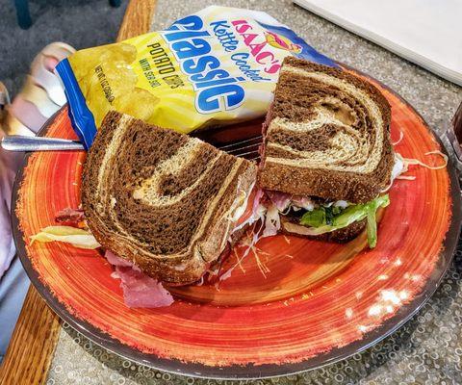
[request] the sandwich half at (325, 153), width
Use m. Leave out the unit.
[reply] 0.083
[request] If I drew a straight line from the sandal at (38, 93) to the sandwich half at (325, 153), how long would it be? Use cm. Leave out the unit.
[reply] 25.3
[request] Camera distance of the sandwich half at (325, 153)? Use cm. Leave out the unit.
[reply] 53.7
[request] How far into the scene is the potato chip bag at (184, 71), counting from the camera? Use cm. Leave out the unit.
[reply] 57.9
